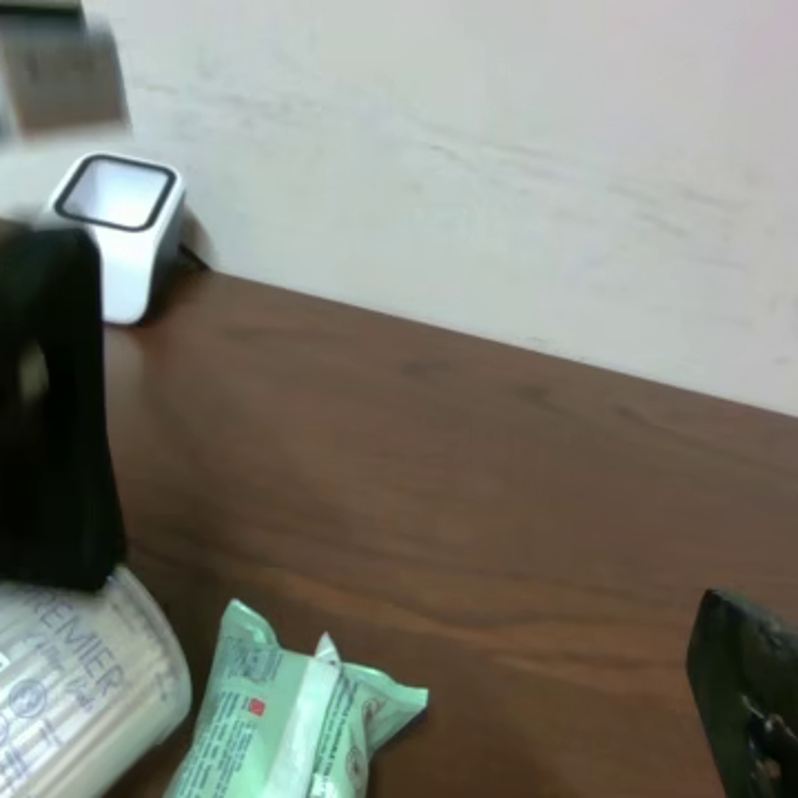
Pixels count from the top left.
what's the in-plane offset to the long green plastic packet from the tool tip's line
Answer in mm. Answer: Move the gripper 5 millimetres left and 124 millimetres down.
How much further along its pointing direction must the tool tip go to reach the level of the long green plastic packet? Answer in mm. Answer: Approx. 100 millimetres.
